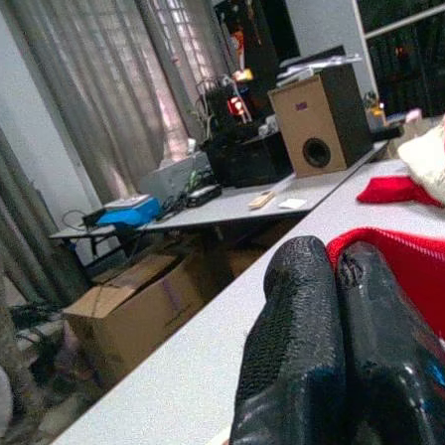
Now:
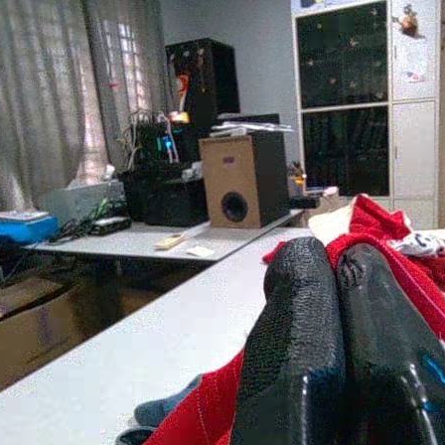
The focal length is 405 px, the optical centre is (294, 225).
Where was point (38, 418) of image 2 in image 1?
[184, 376]
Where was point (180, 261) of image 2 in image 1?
[275, 217]
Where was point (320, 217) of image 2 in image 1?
[408, 144]
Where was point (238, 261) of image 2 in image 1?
[333, 206]
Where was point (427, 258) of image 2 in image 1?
out of view
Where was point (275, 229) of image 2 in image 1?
[362, 168]
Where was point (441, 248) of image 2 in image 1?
out of view
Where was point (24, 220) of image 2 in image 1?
[131, 205]
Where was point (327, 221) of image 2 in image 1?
[417, 146]
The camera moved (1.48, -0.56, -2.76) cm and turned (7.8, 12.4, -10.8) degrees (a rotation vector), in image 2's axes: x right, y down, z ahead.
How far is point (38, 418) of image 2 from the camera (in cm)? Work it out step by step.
Same point in image 1: (184, 376)
Lens distortion: small
Without the rotation = (184, 376) rotated by (-7.8, -12.4, 10.8) degrees = (34, 425)
Shift in y = 425 - 418 = 7 px, too small to triangulate
Depth by eye: about 52.1 cm
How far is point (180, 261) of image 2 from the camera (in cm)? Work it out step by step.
Same point in image 1: (275, 217)
Lens distortion: small
Without the rotation = (275, 217) rotated by (-7.8, -12.4, 10.8) degrees = (181, 261)
Shift in x = 181 - 180 = 1 px, too small to triangulate
Depth by eye: about 114.3 cm
